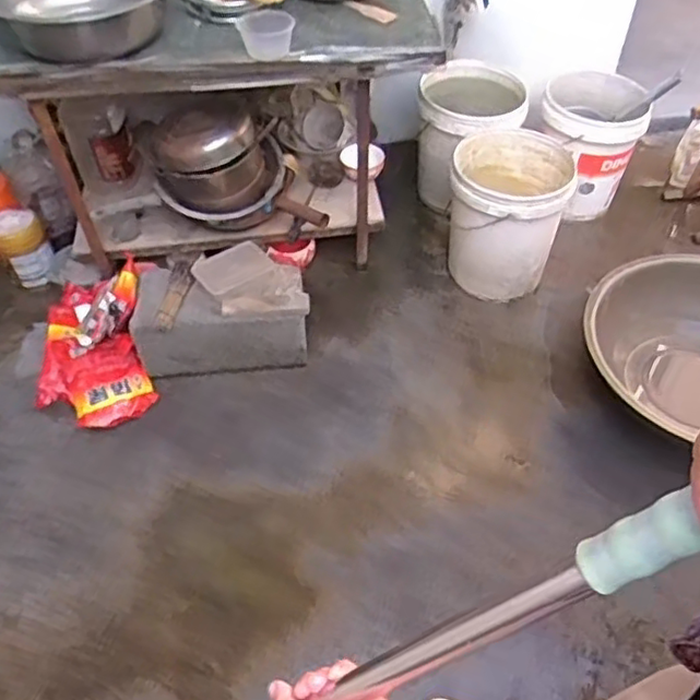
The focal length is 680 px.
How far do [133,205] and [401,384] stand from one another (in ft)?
2.501

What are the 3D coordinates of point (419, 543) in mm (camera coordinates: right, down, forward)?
(143, 393, 1378)

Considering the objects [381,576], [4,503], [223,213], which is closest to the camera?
[381,576]

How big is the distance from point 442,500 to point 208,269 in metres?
0.736

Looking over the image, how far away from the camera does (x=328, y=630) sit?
130.0cm

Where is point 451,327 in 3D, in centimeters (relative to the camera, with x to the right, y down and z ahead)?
(27.3, -6.1, 180.7)

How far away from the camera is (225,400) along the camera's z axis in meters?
1.629

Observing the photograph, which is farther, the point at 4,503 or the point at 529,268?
the point at 529,268

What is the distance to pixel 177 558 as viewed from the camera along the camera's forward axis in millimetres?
1393

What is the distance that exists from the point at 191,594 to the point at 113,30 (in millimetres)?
1077

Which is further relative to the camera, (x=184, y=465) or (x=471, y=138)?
(x=471, y=138)

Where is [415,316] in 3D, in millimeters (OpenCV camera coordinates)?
(175, -89, 1787)

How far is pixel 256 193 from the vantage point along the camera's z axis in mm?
1687

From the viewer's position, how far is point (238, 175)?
161.8cm

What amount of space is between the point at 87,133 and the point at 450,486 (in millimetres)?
1252

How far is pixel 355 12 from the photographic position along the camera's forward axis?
1472mm

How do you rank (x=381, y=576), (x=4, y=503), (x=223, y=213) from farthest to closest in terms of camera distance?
(x=223, y=213), (x=4, y=503), (x=381, y=576)

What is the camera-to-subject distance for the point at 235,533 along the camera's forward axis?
4.661 feet

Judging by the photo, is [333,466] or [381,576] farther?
[333,466]

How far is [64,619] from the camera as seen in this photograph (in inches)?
51.68

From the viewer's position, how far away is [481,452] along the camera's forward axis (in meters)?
1.526

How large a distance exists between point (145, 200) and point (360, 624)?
3.594 feet

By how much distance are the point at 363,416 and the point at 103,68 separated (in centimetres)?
89.4
